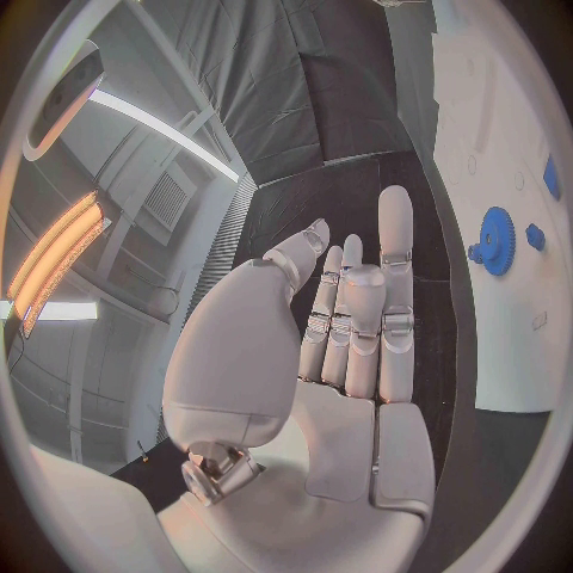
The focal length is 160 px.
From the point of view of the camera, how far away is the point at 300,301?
0.828 m

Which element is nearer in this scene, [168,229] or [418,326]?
[418,326]

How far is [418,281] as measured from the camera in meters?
0.617

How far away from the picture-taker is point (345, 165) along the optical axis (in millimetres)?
988

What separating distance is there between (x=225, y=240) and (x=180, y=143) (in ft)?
2.722

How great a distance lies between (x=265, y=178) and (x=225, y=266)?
0.698 metres

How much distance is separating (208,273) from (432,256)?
59.58 inches

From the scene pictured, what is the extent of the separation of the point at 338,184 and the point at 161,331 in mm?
1802

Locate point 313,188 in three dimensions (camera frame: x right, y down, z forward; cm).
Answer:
(16.0, -55.6, 104.0)

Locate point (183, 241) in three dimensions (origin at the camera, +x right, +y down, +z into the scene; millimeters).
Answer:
(-1168, -404, 1517)

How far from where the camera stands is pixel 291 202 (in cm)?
108.0

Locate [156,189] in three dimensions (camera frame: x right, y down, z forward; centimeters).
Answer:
(-138.0, -81.9, 122.4)

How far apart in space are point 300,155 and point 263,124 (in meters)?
0.329

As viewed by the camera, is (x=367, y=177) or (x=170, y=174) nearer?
(x=367, y=177)

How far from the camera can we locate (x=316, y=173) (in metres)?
1.079

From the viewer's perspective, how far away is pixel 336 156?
1.035 metres

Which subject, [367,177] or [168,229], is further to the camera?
[168,229]

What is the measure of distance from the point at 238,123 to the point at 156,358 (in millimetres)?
1755

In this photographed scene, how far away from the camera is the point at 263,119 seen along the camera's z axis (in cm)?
89.2

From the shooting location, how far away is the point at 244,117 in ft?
2.908

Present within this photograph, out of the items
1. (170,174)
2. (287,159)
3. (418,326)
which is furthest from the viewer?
(170,174)

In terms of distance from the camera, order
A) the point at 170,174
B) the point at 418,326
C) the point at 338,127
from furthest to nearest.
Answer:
the point at 170,174, the point at 338,127, the point at 418,326

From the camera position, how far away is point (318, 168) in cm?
109.2
